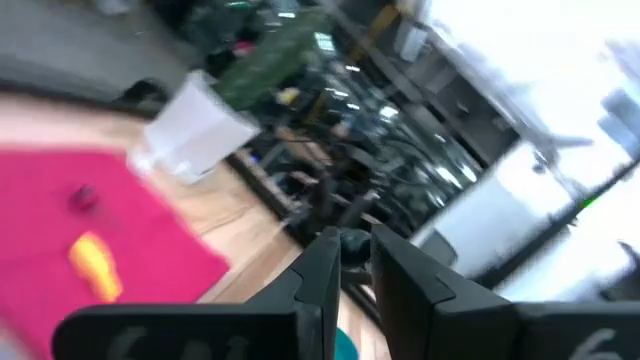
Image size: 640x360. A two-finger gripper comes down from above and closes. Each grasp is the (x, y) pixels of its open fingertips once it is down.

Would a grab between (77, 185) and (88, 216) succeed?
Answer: Yes

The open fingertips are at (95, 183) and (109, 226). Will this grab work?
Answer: No

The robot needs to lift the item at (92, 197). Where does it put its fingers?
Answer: [[83, 218], [87, 182]]

